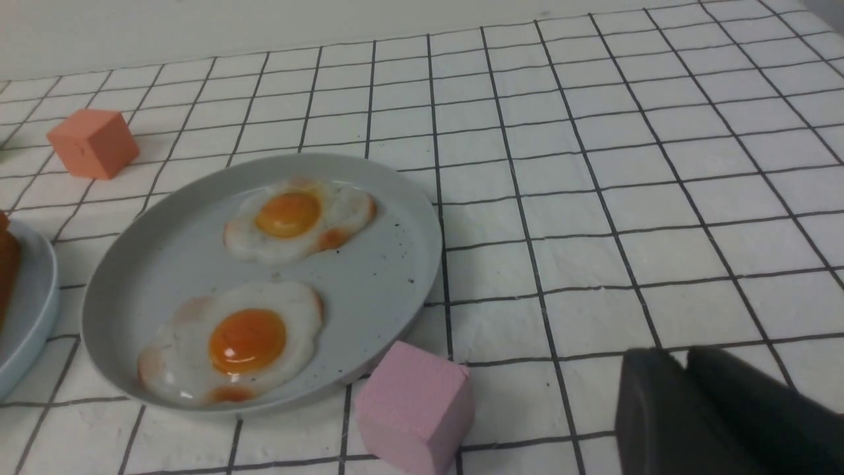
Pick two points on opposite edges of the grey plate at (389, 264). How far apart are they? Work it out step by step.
Real size ≈ 18.2 cm
Opposite edges: (81, 325), (441, 247)
Size in the image = √((441 - 81)² + (325 - 247)²) = 368 px
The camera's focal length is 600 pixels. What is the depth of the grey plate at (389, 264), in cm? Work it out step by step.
Depth = focal length × real size / size in the image = 600 × 18.2 / 368 = 29.7 cm
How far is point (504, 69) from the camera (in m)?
0.473
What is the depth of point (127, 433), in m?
0.268
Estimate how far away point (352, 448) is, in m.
0.250
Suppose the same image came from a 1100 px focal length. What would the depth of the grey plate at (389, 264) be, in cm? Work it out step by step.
Depth = focal length × real size / size in the image = 1100 × 18.2 / 368 = 54.4 cm
